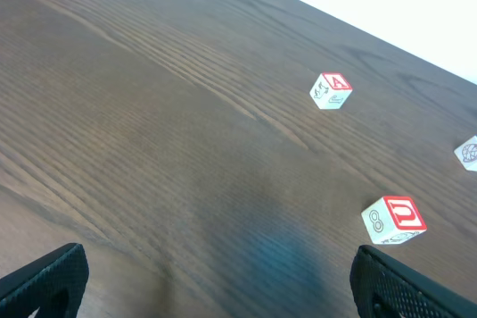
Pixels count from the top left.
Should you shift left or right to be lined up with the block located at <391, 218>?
Right
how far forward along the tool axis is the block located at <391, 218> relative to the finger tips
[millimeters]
Approx. 115 mm
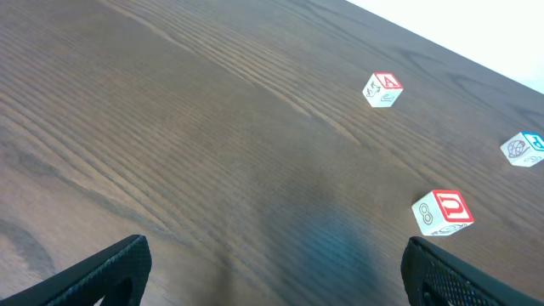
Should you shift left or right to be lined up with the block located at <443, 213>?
Right
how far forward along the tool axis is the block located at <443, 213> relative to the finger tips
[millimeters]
Approx. 113 mm
